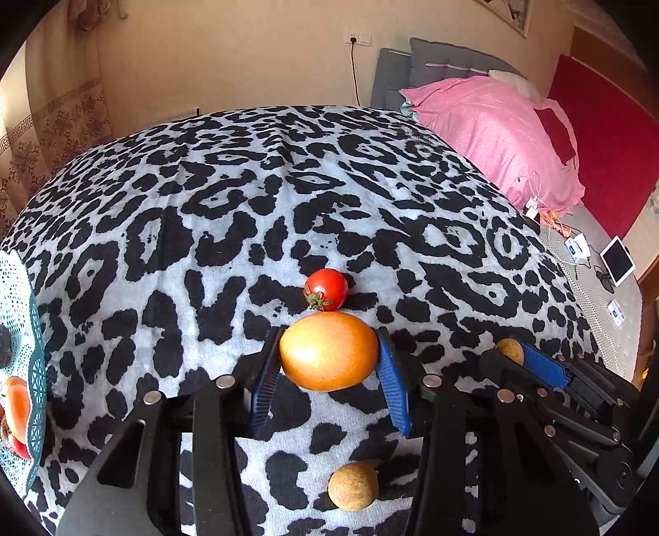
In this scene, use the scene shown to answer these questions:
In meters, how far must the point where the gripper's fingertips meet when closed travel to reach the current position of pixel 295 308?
0.040

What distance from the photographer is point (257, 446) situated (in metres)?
0.109

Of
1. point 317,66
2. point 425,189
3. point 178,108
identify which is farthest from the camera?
point 317,66

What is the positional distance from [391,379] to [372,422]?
0.060m

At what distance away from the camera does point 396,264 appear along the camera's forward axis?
192mm

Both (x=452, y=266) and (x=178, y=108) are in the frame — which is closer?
(x=452, y=266)

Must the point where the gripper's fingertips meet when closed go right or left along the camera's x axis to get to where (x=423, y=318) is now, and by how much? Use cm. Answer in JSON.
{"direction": "right", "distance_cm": 6.8}

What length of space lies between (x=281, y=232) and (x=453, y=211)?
18.3 centimetres

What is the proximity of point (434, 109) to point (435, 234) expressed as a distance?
1328 millimetres

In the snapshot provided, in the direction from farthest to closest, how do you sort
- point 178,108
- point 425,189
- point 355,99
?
point 355,99, point 178,108, point 425,189

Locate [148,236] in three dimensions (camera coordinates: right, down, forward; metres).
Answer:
(-0.150, -0.028, 0.173)

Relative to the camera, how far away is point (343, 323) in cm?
10.5

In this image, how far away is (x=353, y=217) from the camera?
218 millimetres

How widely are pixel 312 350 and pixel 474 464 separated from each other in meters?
0.138

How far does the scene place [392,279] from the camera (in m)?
0.183

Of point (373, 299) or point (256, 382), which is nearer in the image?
point (256, 382)

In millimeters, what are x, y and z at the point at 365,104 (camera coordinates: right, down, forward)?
(251, -1089, 1398)

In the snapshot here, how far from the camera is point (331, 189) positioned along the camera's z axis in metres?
0.231

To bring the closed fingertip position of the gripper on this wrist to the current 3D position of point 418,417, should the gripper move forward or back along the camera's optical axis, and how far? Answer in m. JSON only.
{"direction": "back", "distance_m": 0.065}

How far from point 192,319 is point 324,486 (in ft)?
0.425

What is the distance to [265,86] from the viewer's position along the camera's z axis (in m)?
1.150

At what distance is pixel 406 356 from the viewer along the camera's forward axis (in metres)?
0.095

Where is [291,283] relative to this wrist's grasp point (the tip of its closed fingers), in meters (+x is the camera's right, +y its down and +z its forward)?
(-0.024, -0.026, 0.043)

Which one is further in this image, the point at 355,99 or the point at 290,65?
the point at 355,99

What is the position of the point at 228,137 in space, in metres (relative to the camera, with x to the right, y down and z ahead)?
(-0.131, -0.178, 0.287)

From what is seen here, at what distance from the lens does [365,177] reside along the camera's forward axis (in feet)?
0.828

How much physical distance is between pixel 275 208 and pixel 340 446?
18.3 centimetres
